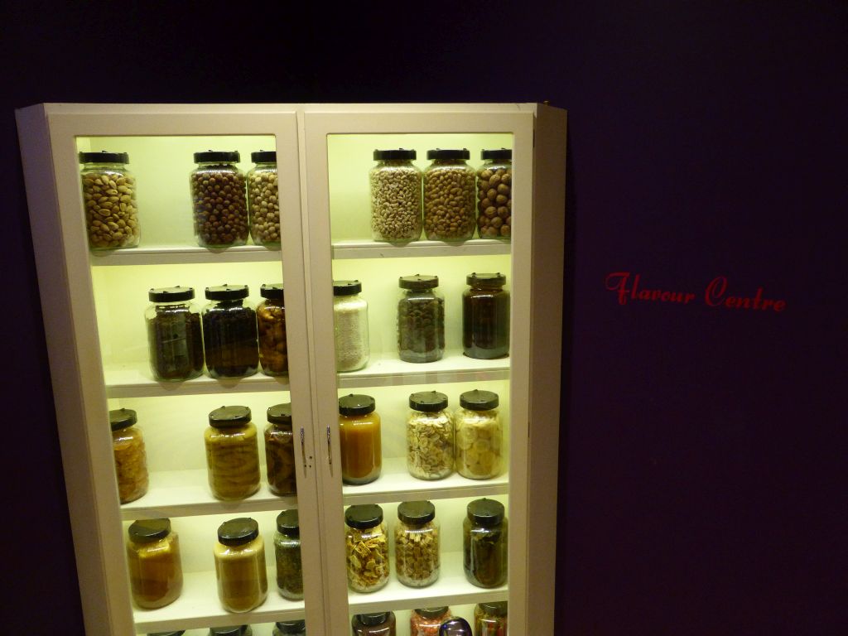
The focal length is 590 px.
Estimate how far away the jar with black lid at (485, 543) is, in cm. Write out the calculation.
Opposite edges: (485, 497), (485, 588)
Physical size ~ 24.2 cm
Size in the image = 588 - 497 = 91 px
Distance from the camera = focal length * physical size / size in the image = 590 * 24.2 / 91 = 156.9 cm
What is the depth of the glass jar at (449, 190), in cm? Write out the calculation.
Opposite edges: (449, 149), (449, 242)
Physical size ~ 22.2 cm
Size in the image = 242 - 149 = 93 px
Distance from the camera = focal length * physical size / size in the image = 590 * 22.2 / 93 = 140.8 cm
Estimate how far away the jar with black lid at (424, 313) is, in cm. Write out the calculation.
Opposite edges: (420, 274), (419, 363)
Physical size ~ 22.2 cm
Size in the image = sqrt((420 - 419)**2 + (363 - 274)**2) = 89 px
Distance from the camera = focal length * physical size / size in the image = 590 * 22.2 / 89 = 147.2 cm
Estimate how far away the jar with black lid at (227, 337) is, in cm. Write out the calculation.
Opposite edges: (226, 284), (233, 378)
Physical size ~ 22.3 cm
Size in the image = sqrt((233 - 226)**2 + (378 - 284)**2) = 94 px
Distance from the camera = focal length * physical size / size in the image = 590 * 22.3 / 94 = 140.0 cm
